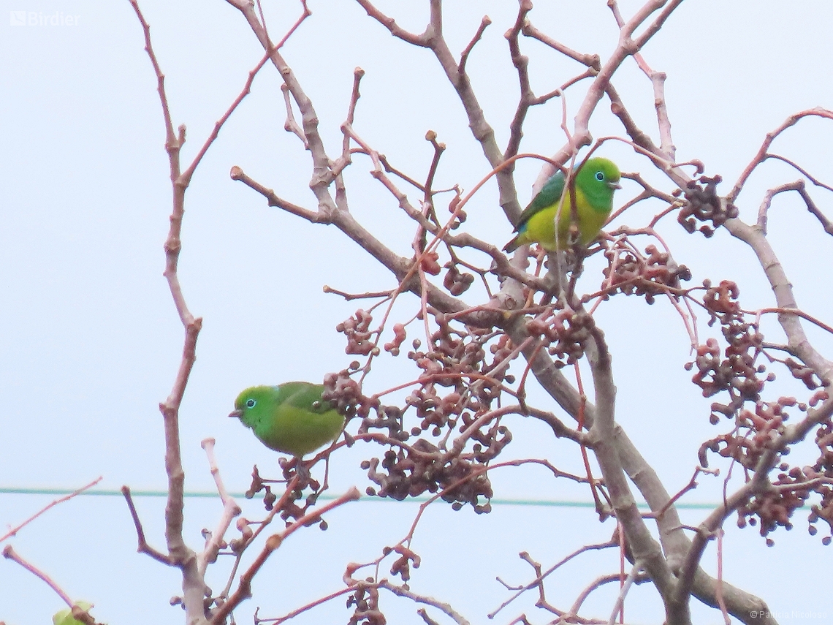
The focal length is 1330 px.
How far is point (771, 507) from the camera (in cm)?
74.8
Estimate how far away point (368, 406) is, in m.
0.72
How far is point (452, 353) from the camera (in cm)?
75.0
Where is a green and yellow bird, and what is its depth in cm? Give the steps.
Location: (585, 207)
Opposite edges: (506, 251), (619, 172)
Span in the image = sqrt((619 - 506)^2 + (251 - 172)^2) = 138 px
Real span: about 10.0 cm
Depth = focal length * real span / span in the image = 1330 * 10.0 / 138 = 96.4 cm
